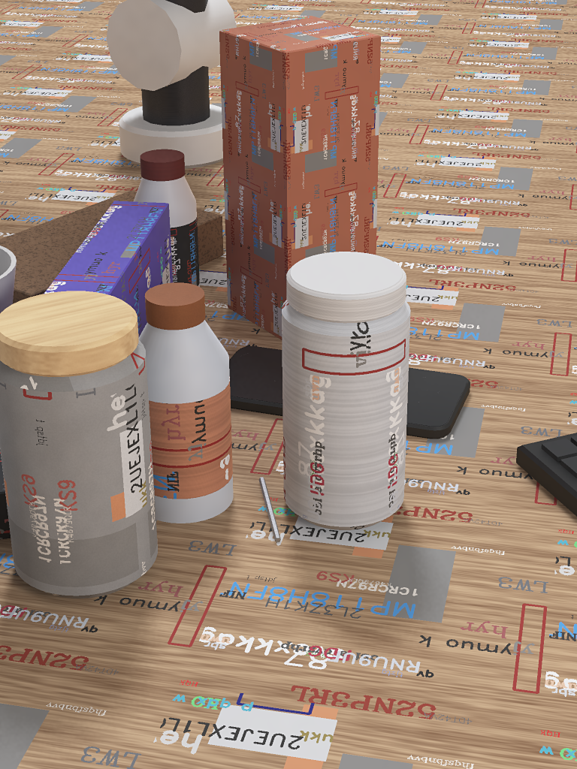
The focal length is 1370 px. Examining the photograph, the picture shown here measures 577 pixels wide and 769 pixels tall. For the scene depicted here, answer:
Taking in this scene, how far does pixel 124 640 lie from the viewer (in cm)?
63.4

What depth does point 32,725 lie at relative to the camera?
58.3 centimetres

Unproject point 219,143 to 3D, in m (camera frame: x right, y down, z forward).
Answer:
(-0.063, -0.220, 1.255)

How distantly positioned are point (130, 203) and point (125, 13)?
375 millimetres

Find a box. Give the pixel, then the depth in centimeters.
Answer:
(296, 153), 86.0 centimeters

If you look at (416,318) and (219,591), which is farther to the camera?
(416,318)

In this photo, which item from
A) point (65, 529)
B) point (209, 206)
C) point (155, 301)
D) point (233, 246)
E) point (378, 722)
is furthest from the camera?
point (209, 206)

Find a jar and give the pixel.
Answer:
(345, 389)

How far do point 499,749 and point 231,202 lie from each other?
1.539 feet

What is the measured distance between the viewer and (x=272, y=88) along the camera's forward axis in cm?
84.9

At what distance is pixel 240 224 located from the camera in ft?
3.036

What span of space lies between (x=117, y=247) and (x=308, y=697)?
33.7cm

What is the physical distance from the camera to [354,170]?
0.893 metres

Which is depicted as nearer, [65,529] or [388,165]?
[65,529]

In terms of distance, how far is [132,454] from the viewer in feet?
2.092

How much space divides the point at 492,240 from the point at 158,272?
0.319 m

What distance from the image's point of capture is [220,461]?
2.352 ft

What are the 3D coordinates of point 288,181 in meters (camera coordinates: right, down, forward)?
(0.000, -0.128, 0.864)

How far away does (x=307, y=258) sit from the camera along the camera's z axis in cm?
69.3
